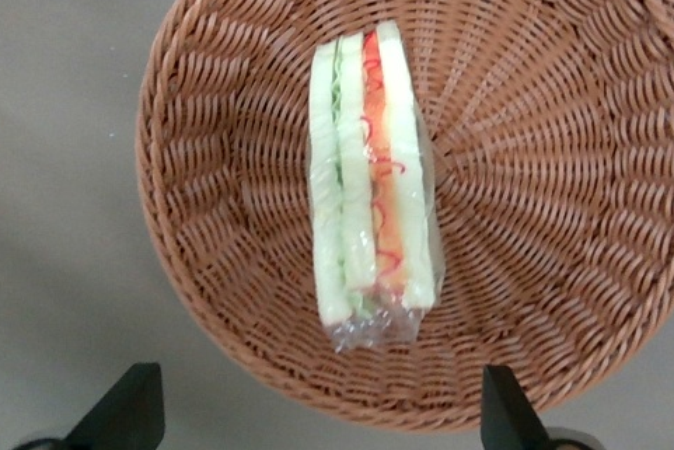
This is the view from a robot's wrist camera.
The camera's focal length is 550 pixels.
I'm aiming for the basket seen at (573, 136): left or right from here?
right
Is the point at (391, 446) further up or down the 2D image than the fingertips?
down
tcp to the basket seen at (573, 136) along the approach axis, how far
approx. 14 centimeters
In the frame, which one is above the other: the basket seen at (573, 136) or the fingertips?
the basket seen at (573, 136)
